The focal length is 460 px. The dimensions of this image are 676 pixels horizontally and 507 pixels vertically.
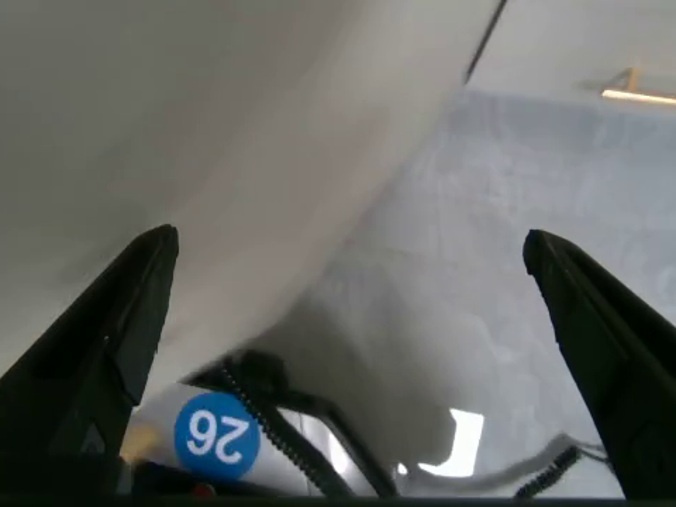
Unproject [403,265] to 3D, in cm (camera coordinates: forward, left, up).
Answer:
(72.4, -10.1, -1.8)

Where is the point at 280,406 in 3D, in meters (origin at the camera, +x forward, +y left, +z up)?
(0.521, 0.066, -0.175)

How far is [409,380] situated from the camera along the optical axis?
72.9 cm

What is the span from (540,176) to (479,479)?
47.9 cm

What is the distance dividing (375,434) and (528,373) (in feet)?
0.844

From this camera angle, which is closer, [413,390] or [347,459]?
[347,459]

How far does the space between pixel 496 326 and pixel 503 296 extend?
4.6cm

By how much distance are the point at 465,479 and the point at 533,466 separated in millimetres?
104

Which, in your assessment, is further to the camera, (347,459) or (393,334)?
(393,334)

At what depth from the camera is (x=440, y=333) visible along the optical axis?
71.9cm

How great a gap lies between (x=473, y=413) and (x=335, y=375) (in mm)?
223

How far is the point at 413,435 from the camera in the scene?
729 millimetres

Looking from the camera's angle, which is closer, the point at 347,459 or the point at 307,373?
the point at 347,459

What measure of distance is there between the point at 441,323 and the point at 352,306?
0.459 ft

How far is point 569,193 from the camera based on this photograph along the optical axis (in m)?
0.699

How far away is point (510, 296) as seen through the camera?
0.706m

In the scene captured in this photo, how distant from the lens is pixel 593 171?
693 mm

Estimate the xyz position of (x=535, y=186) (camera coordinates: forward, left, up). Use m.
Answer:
(0.704, -0.299, 0.102)

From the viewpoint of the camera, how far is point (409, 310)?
2.354 feet

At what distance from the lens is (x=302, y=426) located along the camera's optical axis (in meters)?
0.521

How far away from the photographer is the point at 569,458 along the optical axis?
704 mm
